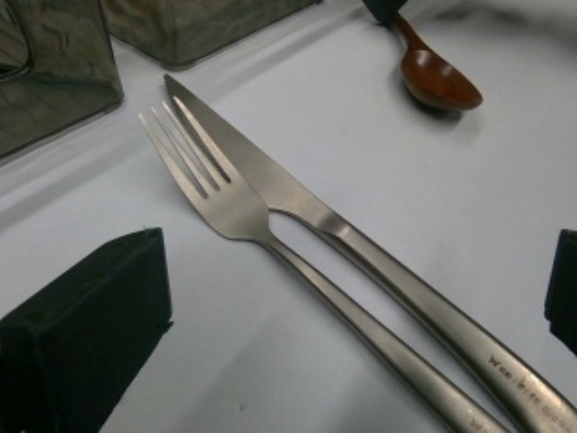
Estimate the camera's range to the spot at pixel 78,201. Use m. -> About 0.161 metres
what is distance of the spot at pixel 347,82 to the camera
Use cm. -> About 22.9 centimetres
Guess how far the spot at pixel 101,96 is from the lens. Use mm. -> About 188 millimetres
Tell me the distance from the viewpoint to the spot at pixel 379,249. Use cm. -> About 15.0 centimetres
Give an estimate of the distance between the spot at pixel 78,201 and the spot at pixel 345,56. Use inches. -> About 6.9 inches
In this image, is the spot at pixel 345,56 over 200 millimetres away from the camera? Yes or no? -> Yes
